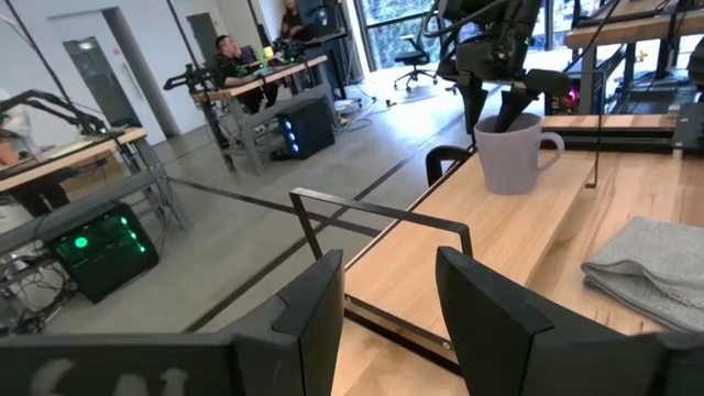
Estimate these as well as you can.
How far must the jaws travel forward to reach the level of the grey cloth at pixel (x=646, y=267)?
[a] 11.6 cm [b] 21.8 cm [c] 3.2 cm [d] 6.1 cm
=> b
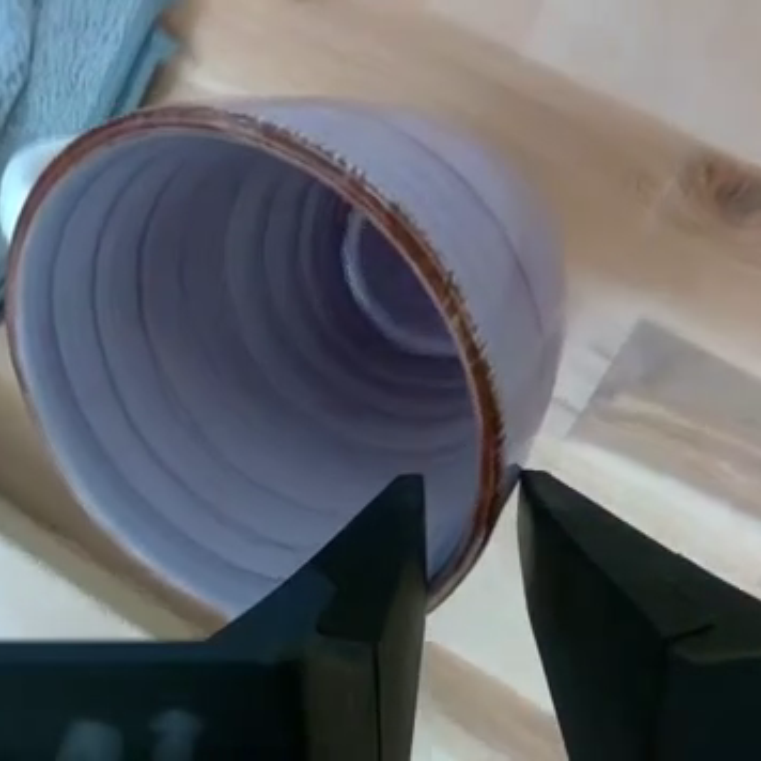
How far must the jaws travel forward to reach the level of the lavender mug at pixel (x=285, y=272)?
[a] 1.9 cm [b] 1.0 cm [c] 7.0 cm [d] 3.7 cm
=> c
